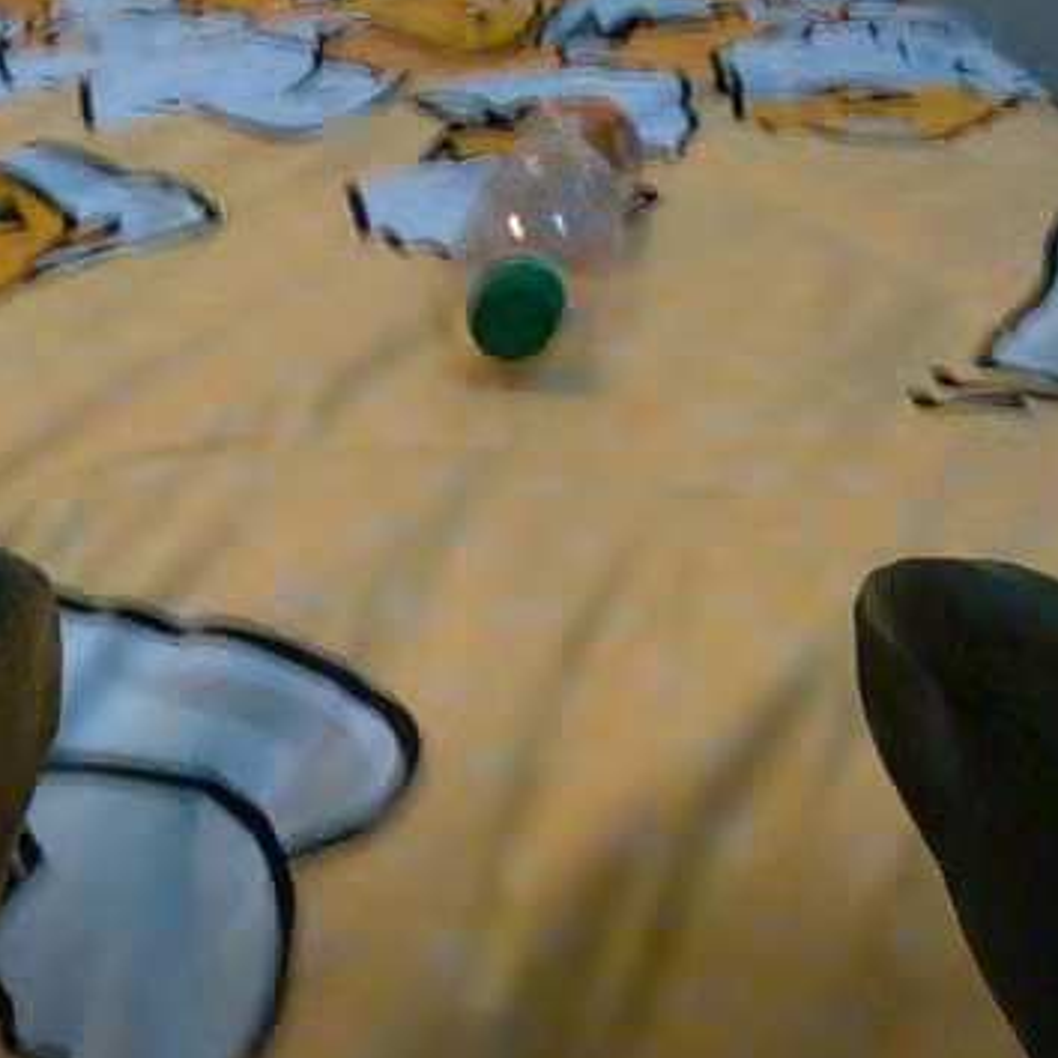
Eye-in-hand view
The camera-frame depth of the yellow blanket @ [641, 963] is 285 mm.
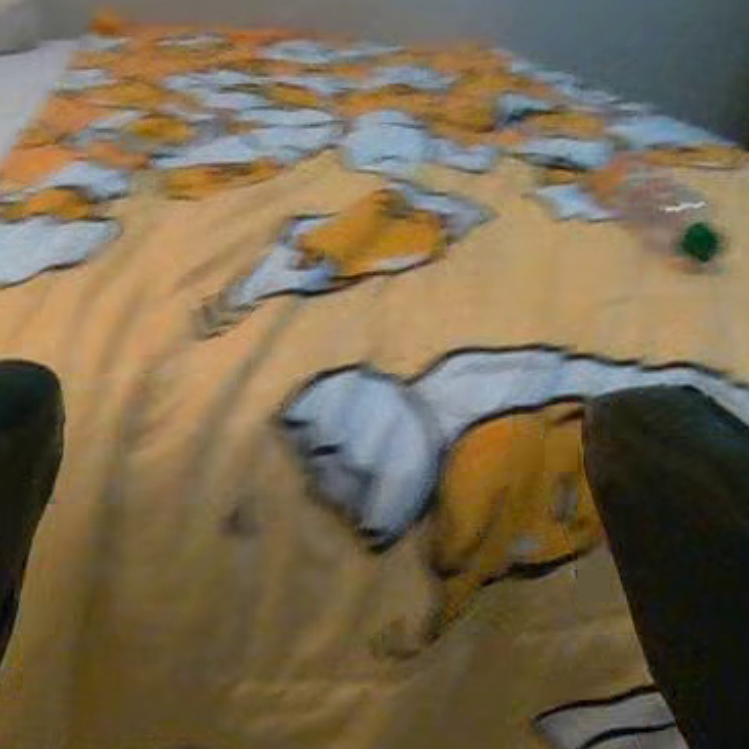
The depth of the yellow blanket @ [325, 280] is 591 mm.
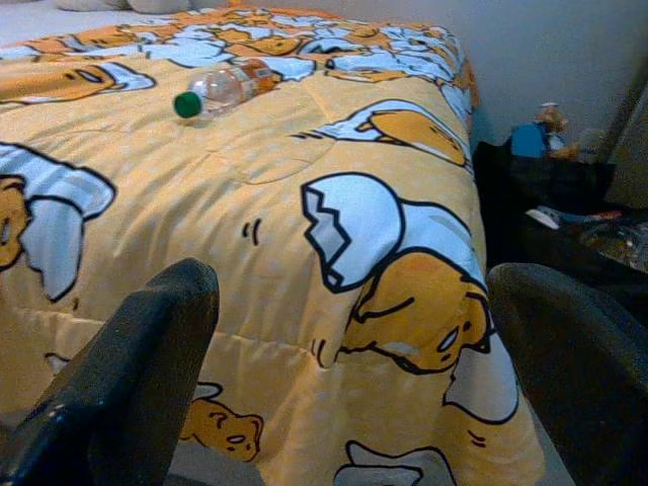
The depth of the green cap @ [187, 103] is 472 mm.
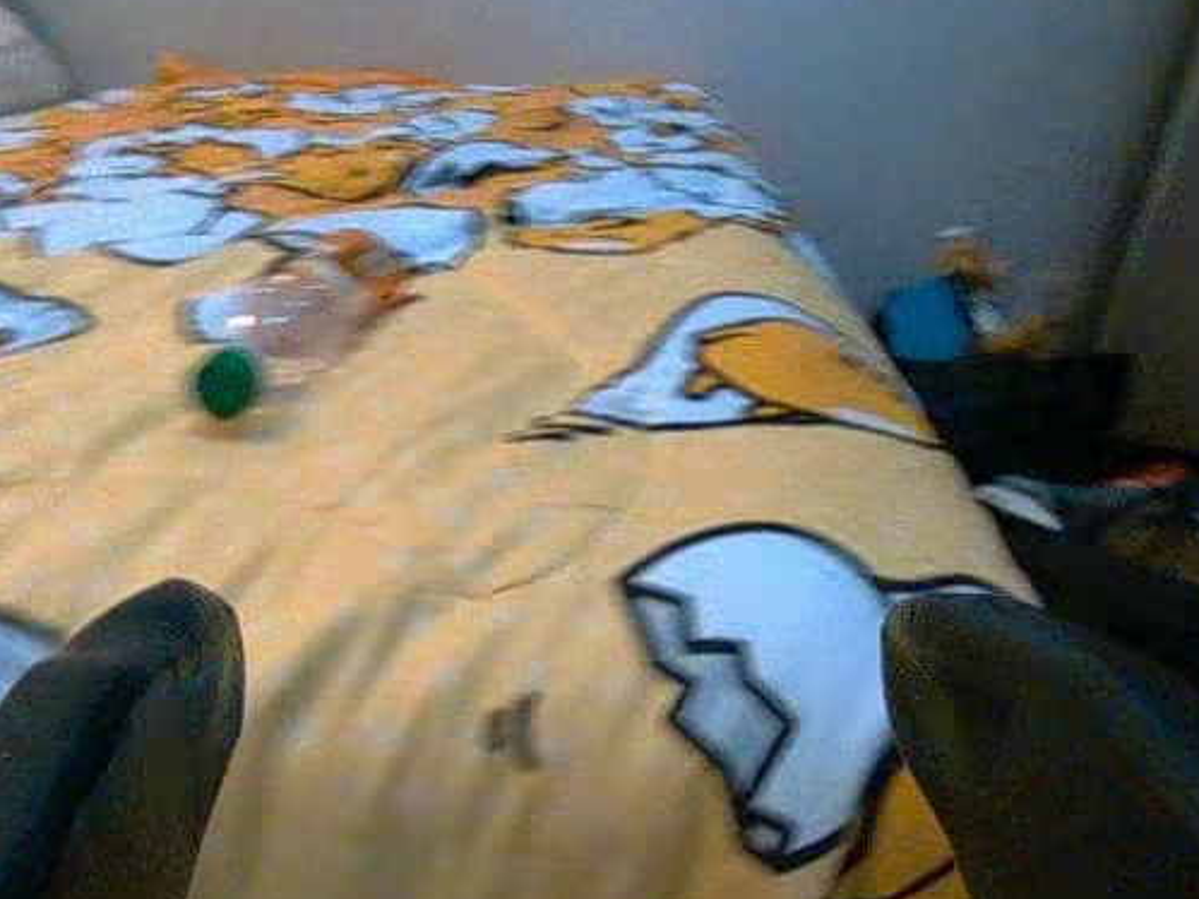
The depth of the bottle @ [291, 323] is 457 mm.
